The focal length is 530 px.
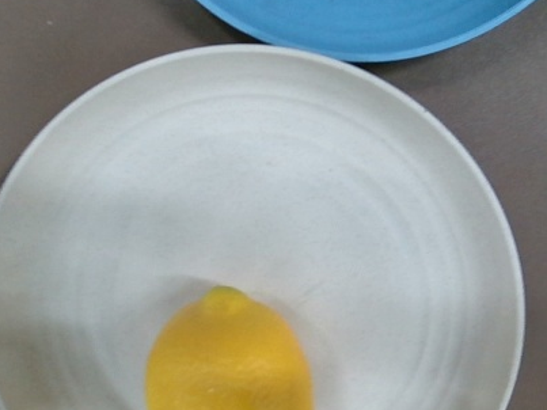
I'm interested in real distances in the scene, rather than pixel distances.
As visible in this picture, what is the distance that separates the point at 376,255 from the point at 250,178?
6.5cm

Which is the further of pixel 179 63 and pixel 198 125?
pixel 198 125

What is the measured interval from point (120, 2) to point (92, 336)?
14.9 centimetres

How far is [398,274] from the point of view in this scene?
228 mm

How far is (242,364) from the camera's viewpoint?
0.189 metres

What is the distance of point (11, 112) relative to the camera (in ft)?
0.791

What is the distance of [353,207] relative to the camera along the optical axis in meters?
0.227

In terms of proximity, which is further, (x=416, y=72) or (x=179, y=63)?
(x=416, y=72)

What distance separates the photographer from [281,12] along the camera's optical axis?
214 mm

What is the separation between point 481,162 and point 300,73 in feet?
0.293

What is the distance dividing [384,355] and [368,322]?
17mm

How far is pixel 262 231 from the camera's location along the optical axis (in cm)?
23.3

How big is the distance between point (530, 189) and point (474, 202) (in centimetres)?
4.2

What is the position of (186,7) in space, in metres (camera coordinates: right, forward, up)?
(-0.037, 0.230, 0.084)

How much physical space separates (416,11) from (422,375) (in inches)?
6.04

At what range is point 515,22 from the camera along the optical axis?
0.726ft

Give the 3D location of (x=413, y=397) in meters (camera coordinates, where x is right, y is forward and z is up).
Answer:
(0.063, 0.228, -0.086)

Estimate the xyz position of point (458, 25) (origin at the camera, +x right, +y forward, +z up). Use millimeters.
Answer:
(70, 204, 68)

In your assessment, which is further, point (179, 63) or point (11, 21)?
point (11, 21)

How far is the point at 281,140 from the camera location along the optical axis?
224 mm

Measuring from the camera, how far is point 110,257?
0.778 feet
